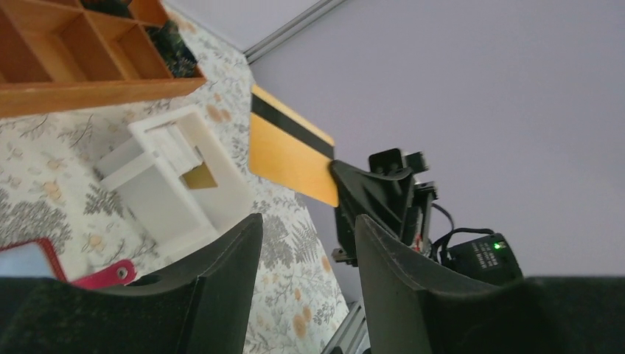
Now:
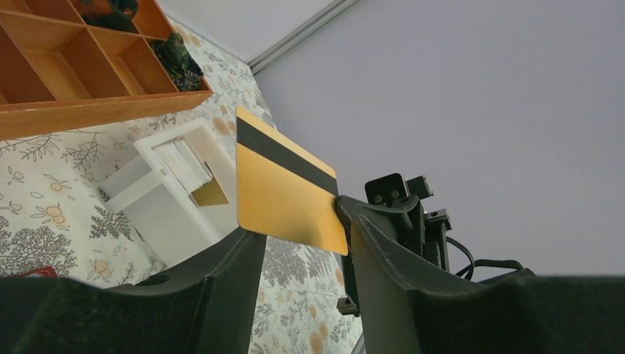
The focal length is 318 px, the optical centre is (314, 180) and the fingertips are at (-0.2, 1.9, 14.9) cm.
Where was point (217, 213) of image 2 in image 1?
[206, 195]
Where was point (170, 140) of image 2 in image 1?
[163, 124]
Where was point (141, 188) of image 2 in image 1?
[133, 169]
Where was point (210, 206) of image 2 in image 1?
[200, 189]
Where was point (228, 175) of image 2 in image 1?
[218, 160]
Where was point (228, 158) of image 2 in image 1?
[218, 144]
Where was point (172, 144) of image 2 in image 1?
[165, 128]
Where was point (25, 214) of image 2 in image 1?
[24, 189]
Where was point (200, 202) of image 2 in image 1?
[190, 185]
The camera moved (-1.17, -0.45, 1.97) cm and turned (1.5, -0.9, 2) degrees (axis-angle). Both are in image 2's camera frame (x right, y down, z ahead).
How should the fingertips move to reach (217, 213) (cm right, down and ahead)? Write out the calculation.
Match in image 1: (206, 195)
Lens distortion: small
With the camera's turn undone = (206, 195) rotated by (-1.5, 0.9, -2) degrees = (212, 207)
Shift in y = 207 - 213 = -6 px, too small to triangulate
Depth: about 38.0 cm
Right of the camera = (x - centre x) * depth / focal length = (217 - 314) * 38.0 / 318 = -11.6 cm
Down from the camera = (y - centre y) * depth / focal length = (213 - 180) * 38.0 / 318 = 3.9 cm
From the fingertips = (right, down, depth) - fingertips = (-11.6, 3.9, 38.0) - (-0.2, 1.9, 14.9) = (-11.4, 2.0, 23.1) cm
Would the fingertips close on that exact spot? no
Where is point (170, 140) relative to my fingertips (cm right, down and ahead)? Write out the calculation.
Match in image 1: (163, 124)
Lens distortion: small
With the camera's turn undone = (163, 124) rotated by (-1.5, 0.9, -2) degrees = (168, 138)
Shift in x = 168 - 170 = -2 px, too small to triangulate
Depth: about 31.5 cm
Right of the camera = (x - centre x) * depth / focal length = (170 - 314) * 31.5 / 318 = -14.3 cm
Down from the camera = (y - centre y) * depth / focal length = (140 - 180) * 31.5 / 318 = -4.0 cm
From the fingertips = (right, down, depth) - fingertips = (-14.3, -4.0, 31.5) - (-0.2, 1.9, 14.9) = (-14.1, -5.9, 16.6) cm
Would the fingertips close on that exact spot? no
